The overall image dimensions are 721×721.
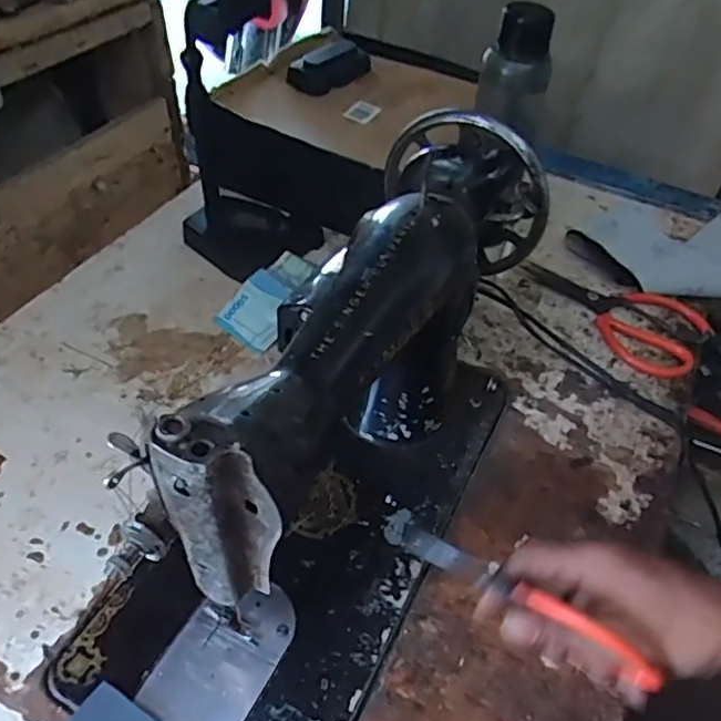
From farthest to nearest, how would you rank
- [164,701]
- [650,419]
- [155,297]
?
[155,297]
[650,419]
[164,701]

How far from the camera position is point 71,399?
1.690 ft

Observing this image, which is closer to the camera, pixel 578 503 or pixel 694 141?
pixel 578 503

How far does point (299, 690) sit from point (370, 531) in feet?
0.387

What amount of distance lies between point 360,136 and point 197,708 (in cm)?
56.5

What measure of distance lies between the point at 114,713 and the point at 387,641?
163 mm

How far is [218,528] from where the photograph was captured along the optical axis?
0.937ft

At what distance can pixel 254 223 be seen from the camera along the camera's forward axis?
0.662m

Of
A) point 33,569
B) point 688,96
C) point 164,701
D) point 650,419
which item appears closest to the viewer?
point 164,701

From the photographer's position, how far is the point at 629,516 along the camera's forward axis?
0.462 metres

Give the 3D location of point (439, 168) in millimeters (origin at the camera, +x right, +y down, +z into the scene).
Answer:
(57, -136, 449)

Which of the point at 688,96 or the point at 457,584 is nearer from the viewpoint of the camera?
the point at 457,584

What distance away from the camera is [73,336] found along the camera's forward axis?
1.845ft

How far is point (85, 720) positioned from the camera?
35.1 centimetres

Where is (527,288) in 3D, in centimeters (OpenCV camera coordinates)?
(17.7, -7.5, 64.6)

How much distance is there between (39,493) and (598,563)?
0.384 meters

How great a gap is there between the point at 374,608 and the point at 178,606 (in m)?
0.128

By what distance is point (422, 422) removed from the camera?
49.5 centimetres

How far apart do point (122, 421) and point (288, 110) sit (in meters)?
0.381

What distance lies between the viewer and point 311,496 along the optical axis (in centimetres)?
46.6

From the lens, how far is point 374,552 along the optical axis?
0.435 metres

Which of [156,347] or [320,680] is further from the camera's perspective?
[156,347]

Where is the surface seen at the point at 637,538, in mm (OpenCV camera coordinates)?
(210, 135, 449)
